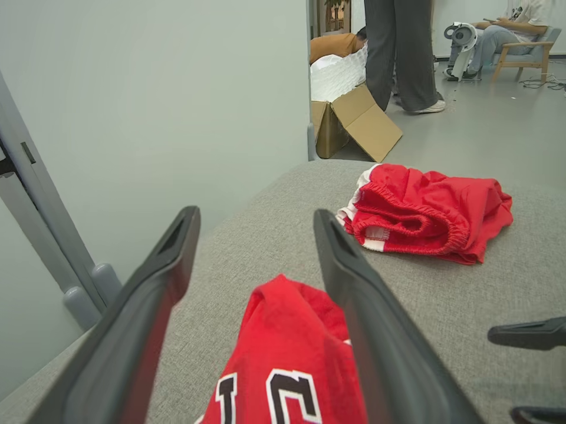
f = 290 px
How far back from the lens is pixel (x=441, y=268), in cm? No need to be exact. About 27 cm
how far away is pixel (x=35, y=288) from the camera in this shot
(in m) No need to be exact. About 0.43 m
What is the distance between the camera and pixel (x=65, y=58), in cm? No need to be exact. About 39 cm
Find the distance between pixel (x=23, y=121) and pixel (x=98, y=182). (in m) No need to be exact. About 0.15 m
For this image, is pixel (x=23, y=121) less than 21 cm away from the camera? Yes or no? No
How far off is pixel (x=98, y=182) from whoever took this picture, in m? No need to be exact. About 0.49 m
